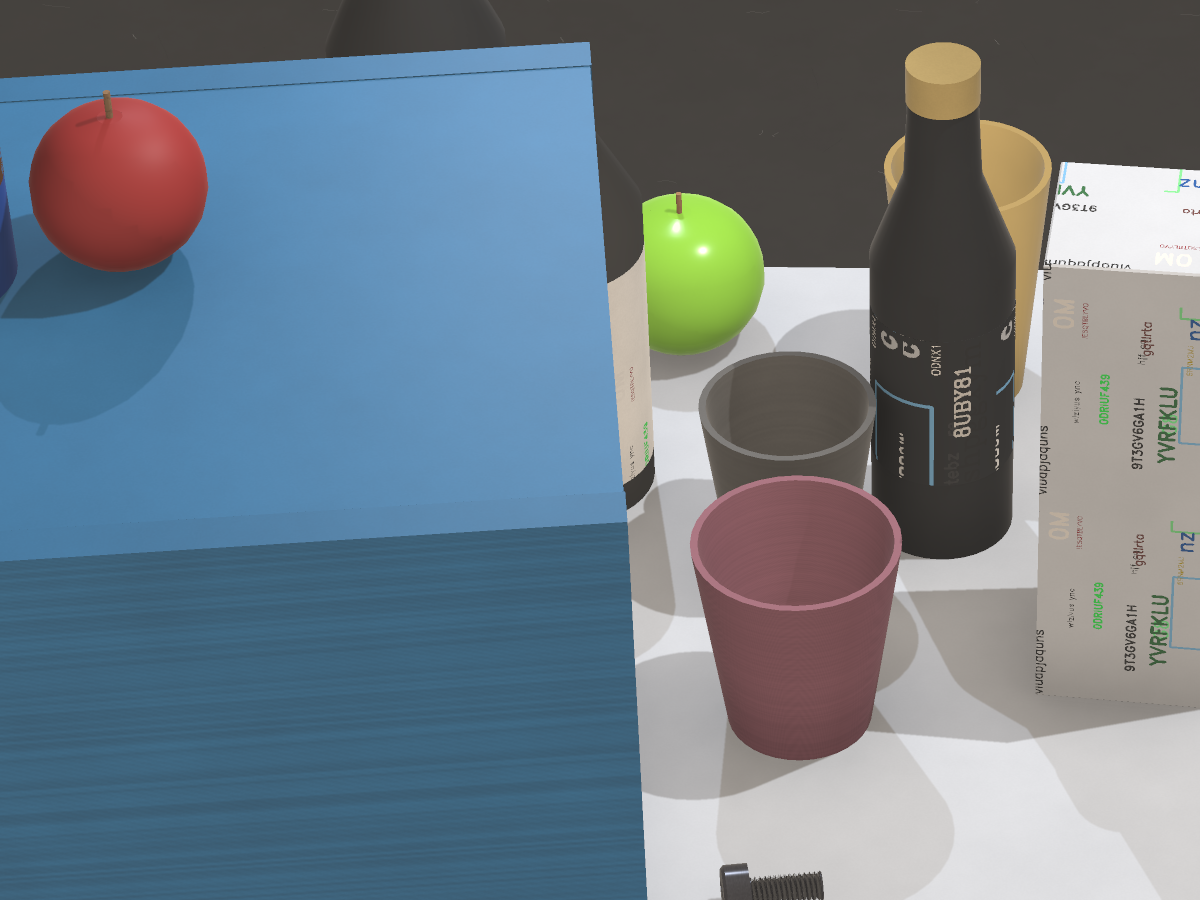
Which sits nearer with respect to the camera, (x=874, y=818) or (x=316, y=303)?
(x=316, y=303)

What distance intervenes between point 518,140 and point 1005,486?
369mm

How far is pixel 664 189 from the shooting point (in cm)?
331.1

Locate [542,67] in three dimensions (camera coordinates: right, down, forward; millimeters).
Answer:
(-21, -140, 1687)

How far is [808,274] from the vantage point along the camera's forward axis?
210.3cm

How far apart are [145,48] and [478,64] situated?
1.829 m

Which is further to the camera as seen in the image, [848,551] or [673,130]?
[673,130]

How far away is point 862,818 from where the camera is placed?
181.8cm

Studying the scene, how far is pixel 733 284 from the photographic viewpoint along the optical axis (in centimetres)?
202.1

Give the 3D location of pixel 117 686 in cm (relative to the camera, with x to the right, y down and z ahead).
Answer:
(-15.9, 7.8, 151.2)

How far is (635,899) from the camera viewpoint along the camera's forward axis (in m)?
1.582

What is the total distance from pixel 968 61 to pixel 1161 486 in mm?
186

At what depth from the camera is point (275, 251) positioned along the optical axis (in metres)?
1.604

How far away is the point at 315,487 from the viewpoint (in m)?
1.500

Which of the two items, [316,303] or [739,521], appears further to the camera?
[739,521]

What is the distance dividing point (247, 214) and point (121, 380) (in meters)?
0.101

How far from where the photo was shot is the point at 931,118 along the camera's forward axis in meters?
1.820
